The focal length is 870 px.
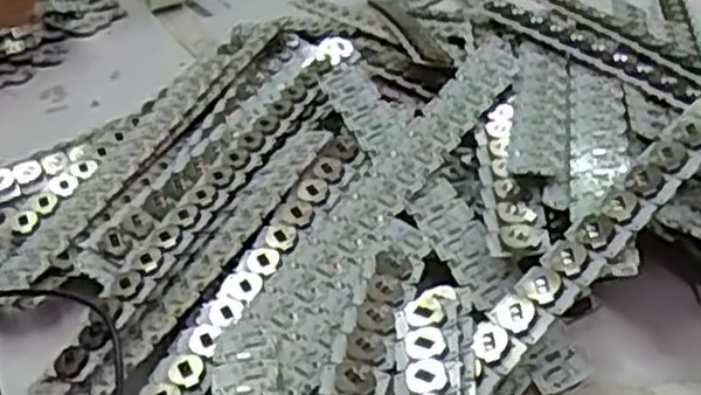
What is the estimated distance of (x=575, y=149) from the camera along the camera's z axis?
46.2 cm

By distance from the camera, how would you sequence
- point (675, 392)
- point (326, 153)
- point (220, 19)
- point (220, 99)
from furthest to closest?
1. point (220, 19)
2. point (220, 99)
3. point (326, 153)
4. point (675, 392)

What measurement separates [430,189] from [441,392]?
14.2cm

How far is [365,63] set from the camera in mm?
610

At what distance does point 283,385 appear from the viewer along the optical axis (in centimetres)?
39.6

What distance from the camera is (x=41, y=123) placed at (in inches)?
29.82

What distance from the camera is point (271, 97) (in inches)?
22.77

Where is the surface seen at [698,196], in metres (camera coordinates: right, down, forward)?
(0.176, 0.000, 0.438)

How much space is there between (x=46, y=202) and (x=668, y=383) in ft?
1.249

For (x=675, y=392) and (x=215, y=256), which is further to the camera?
(x=215, y=256)

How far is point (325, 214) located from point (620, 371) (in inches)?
6.72

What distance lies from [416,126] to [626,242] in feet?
0.486

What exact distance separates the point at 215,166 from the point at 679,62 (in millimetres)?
286

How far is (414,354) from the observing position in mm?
380

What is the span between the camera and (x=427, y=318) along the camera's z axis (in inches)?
15.47

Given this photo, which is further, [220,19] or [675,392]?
[220,19]

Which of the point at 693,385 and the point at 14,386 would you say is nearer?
the point at 693,385

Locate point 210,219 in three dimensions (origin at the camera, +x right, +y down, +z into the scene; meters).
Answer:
(-0.078, 0.012, 0.488)

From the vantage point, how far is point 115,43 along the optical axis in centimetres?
89.2

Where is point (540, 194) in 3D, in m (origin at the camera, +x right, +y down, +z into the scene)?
(0.096, -0.001, 0.439)

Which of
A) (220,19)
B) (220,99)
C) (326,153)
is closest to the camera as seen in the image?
(326,153)

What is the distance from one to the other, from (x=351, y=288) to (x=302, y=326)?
0.103ft

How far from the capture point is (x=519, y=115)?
491 mm
